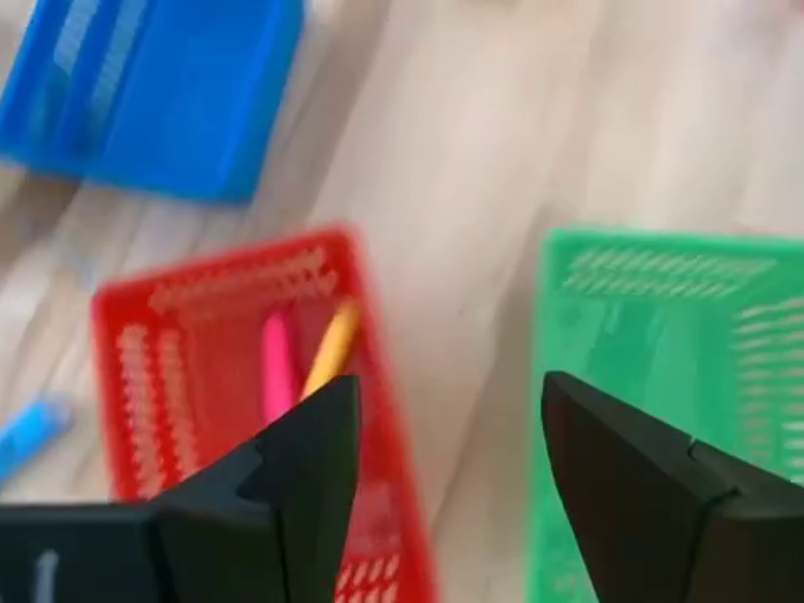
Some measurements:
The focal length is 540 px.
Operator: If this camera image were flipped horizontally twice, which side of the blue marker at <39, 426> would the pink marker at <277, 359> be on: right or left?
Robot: Right.
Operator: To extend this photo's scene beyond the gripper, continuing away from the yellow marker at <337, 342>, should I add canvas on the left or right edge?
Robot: Right.
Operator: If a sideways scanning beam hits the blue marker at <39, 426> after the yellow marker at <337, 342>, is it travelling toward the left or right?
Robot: Left.
